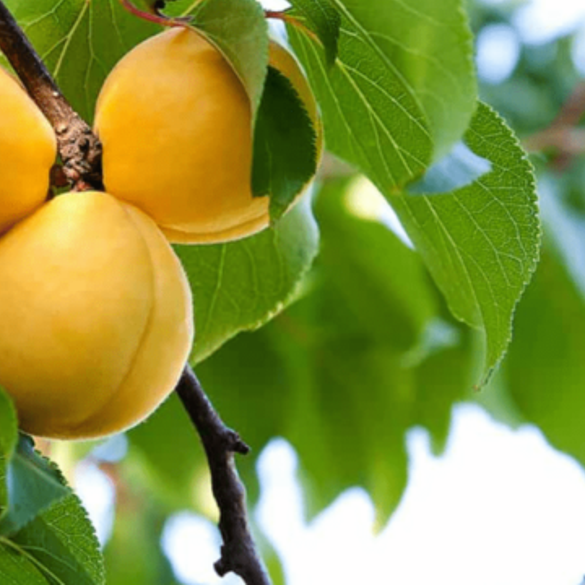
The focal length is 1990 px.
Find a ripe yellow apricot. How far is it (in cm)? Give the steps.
Pixel: (82, 316)
Edge pixels: (75, 436), (88, 192)
Size in the image = sqrt((88 - 75)^2 + (436 - 192)^2) = 244 px
Physical size ≈ 4.6 cm
Distance from the camera = focal length * physical size / size in the image = 1990 * 4.6 / 244 = 37.5 cm
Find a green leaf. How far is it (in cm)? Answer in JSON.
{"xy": [389, 25], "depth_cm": 37.9}
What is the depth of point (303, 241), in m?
0.506
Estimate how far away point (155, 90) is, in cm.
39.8
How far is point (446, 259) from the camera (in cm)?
43.4
